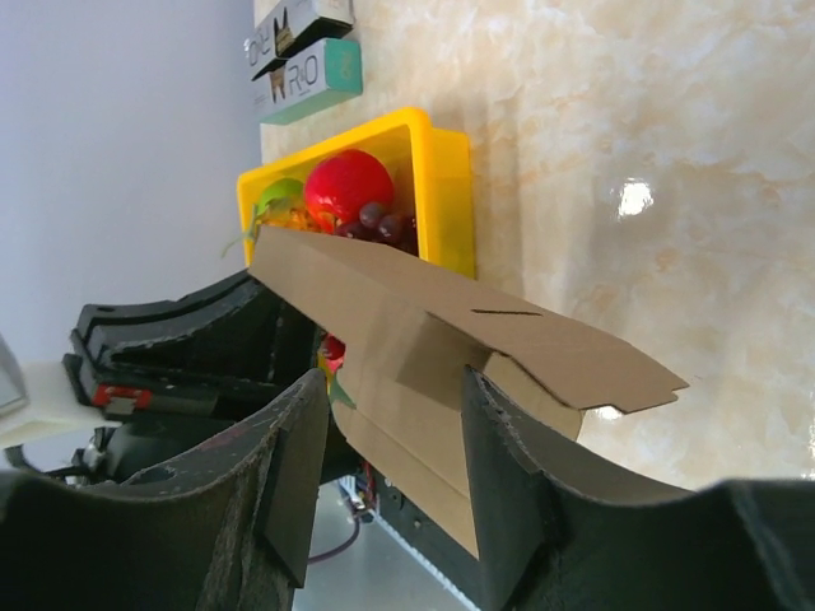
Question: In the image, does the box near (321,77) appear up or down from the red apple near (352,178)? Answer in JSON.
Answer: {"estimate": "up"}

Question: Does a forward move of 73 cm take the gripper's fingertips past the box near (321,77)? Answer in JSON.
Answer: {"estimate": true}

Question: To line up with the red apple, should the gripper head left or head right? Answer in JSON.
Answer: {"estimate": "left"}

